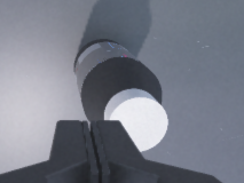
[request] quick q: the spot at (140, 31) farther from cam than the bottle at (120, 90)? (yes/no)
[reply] Yes.
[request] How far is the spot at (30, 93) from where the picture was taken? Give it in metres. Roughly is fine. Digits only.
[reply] 0.25
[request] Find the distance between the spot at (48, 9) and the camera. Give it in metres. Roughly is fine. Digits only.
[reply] 0.23
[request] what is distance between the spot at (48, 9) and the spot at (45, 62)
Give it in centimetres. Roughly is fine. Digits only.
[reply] 4
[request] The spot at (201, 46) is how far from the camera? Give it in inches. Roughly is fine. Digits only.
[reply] 11
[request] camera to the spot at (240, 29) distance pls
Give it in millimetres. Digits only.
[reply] 276
